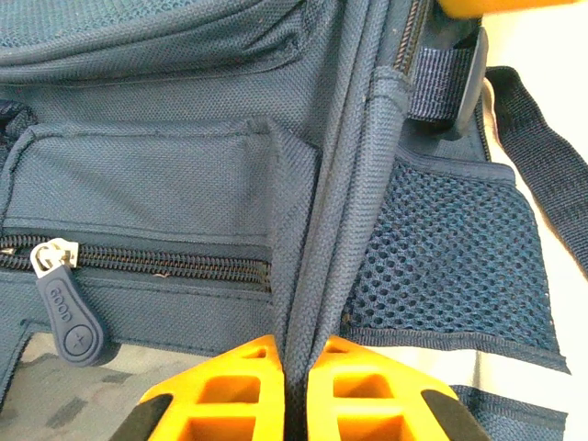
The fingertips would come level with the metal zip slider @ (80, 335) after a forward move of 6 millimeters.
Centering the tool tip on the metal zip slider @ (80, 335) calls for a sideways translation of 60 millimeters left.
